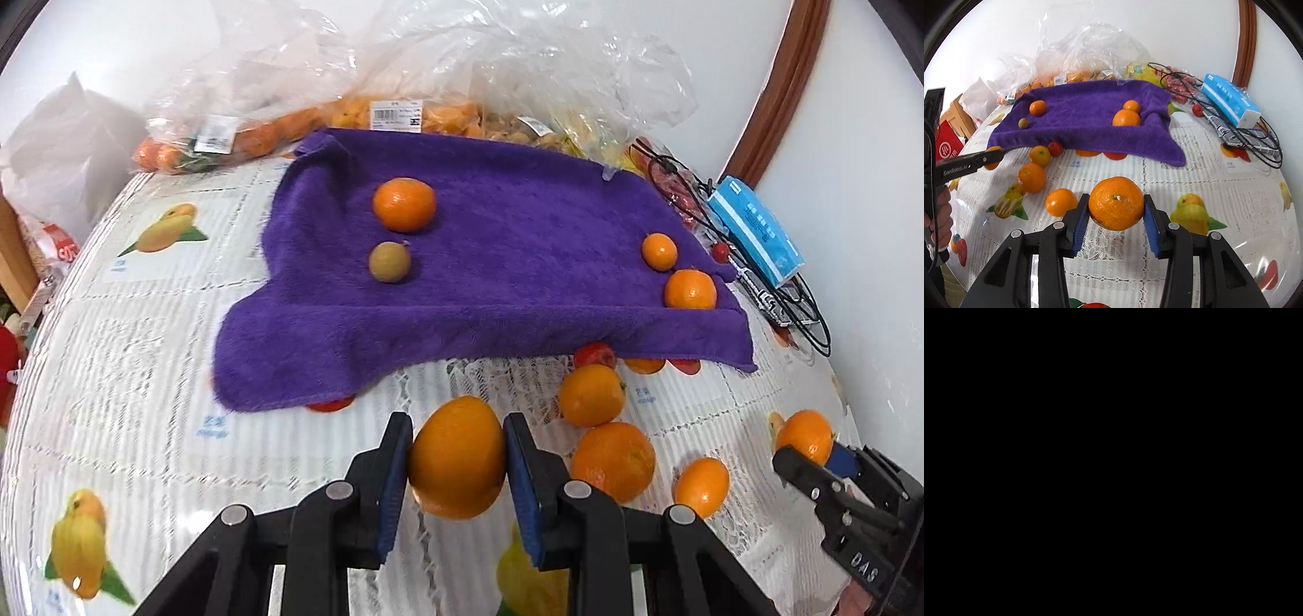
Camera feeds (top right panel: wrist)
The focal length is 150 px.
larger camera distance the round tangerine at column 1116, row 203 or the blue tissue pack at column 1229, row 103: The blue tissue pack
